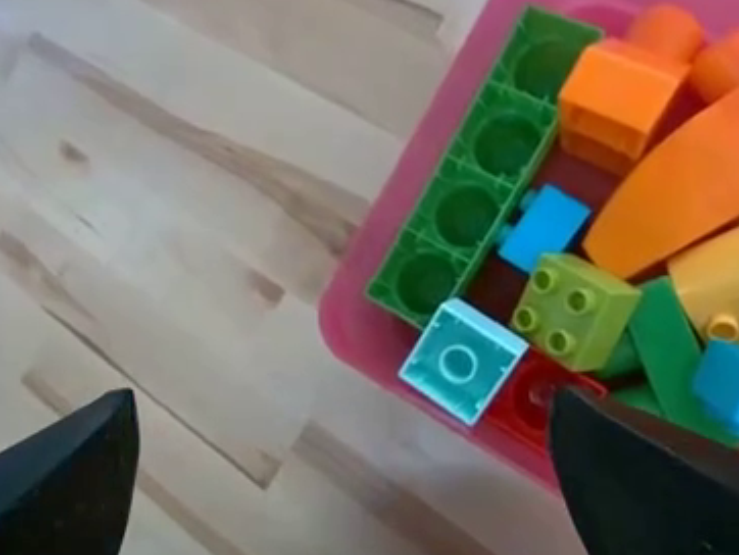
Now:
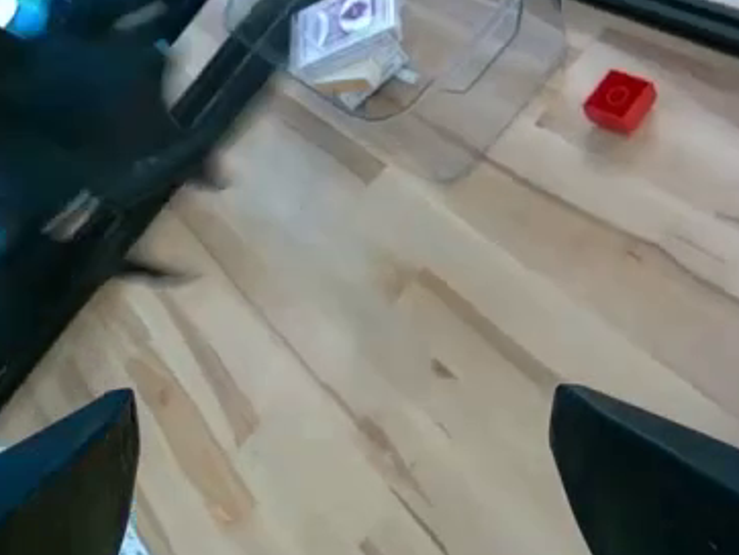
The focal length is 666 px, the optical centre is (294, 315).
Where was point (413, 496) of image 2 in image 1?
[68, 309]
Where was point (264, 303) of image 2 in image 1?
out of view
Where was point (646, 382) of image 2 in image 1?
[282, 108]
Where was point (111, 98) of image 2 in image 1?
moved
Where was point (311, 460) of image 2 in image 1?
out of view
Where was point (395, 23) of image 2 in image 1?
out of view
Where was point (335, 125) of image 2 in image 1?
out of view
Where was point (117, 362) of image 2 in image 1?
out of view
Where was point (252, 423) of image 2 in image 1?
out of view
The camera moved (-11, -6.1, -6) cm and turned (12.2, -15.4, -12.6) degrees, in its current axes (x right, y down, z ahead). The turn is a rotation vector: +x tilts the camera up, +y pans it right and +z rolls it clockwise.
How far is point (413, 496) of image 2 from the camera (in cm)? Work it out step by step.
Same point in image 1: (68, 309)
Lens distortion: small
With the camera's turn undone = (68, 309) rotated by (-12.2, 15.4, 12.6) degrees = (244, 420)
Disparity in x = 244 - 413 = -169 px
Pixels from centre = 244 - 294 = -50 px
Depth = (focal length * move right - pixels from centre * move ahead) / disparity = (666 * (-11) - (-50) * (-6)) / (-169) = (-7326 - 300) / (-169) = -7626 / (-169) = 45.1 cm
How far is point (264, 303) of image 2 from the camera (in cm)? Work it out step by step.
Same point in image 1: out of view, so can't triangulate
Depth by eye ~ 58.1 cm
